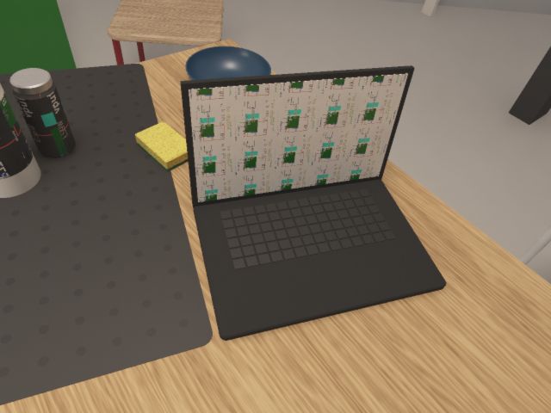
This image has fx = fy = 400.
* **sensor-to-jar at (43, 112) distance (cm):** 63
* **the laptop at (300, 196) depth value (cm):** 69
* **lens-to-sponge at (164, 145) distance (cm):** 72
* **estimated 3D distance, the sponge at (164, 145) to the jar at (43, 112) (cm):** 19
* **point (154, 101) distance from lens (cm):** 84
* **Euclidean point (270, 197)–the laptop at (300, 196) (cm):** 5
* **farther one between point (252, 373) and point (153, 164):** point (153, 164)
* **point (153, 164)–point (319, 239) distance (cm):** 33
